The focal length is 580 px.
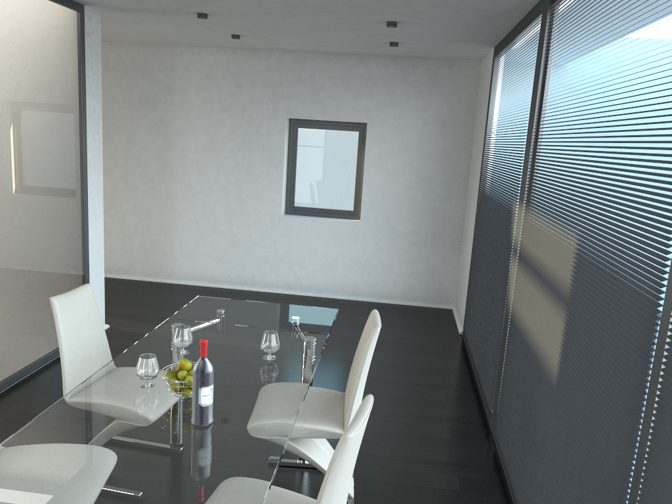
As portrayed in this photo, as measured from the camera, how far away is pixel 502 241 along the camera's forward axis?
13.0 feet

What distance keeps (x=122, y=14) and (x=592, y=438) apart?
4645 millimetres

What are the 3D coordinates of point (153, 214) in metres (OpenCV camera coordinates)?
(-2.13, -0.44, 6.81)

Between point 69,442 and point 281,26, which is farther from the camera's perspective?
point 281,26

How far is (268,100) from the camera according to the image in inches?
252

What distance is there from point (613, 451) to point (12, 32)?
13.3 ft

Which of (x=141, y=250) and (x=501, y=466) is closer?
(x=501, y=466)

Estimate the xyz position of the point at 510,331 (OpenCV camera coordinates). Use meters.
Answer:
(1.05, 0.48, 3.50)

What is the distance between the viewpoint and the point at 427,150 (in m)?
6.32

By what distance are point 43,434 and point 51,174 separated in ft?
9.06

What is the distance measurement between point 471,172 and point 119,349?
383 cm

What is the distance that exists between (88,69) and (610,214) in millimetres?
4125

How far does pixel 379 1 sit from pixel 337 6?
362 mm

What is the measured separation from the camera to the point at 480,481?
10.6 ft

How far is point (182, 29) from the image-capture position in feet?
17.4

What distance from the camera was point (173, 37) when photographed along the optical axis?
581cm

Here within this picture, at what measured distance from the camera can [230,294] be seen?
658 cm

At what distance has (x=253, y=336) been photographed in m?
3.15

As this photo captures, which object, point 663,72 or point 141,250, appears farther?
point 141,250

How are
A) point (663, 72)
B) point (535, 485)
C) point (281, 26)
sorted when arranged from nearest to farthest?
point (663, 72) < point (535, 485) < point (281, 26)

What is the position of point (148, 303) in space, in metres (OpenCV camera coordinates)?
(-1.95, 0.54, 6.07)

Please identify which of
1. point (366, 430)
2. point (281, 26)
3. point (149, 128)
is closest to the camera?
point (366, 430)

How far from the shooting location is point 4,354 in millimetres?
3926
